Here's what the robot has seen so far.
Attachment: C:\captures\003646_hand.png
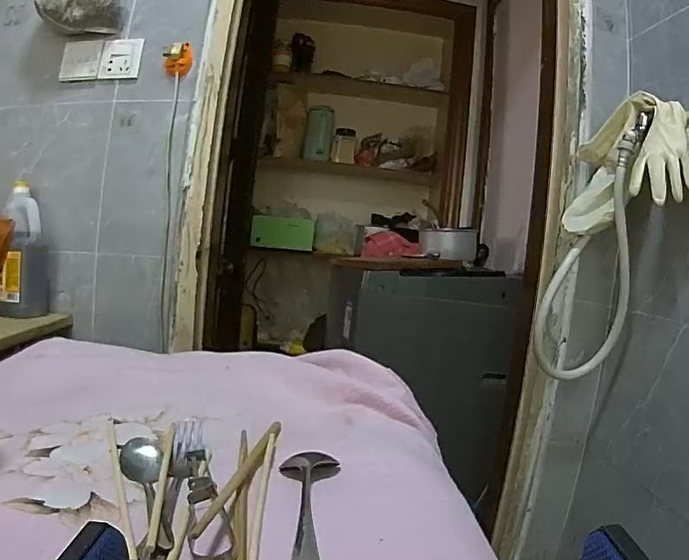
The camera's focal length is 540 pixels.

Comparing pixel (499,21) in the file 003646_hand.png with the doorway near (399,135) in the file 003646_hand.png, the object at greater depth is the doorway near (399,135) in the file 003646_hand.png.
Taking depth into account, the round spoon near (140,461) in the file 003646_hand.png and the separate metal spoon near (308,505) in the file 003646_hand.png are 128 millimetres apart.
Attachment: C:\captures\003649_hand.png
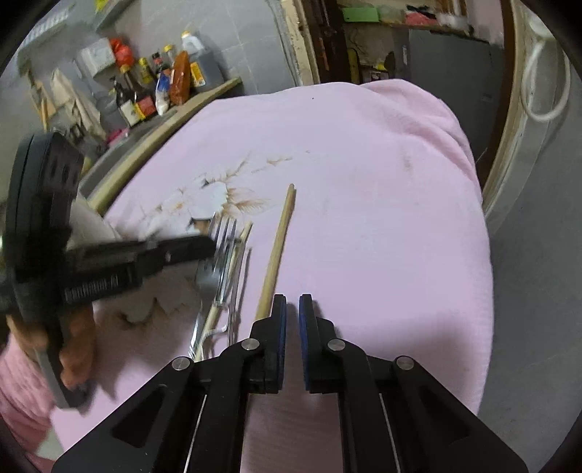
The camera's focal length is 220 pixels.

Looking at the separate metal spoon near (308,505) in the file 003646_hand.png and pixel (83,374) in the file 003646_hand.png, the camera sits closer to the separate metal spoon near (308,505) in the file 003646_hand.png.
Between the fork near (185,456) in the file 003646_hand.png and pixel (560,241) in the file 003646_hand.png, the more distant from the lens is pixel (560,241) in the file 003646_hand.png.
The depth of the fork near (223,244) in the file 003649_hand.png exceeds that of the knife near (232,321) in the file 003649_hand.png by 42 millimetres.
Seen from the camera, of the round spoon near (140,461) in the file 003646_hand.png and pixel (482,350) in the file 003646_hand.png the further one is pixel (482,350) in the file 003646_hand.png.
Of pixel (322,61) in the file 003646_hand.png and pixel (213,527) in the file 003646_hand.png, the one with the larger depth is pixel (322,61) in the file 003646_hand.png.
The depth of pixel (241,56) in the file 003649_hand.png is 536 millimetres.
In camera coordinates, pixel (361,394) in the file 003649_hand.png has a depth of 53 millimetres.
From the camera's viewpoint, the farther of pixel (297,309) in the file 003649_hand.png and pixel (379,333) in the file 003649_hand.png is pixel (297,309) in the file 003649_hand.png.
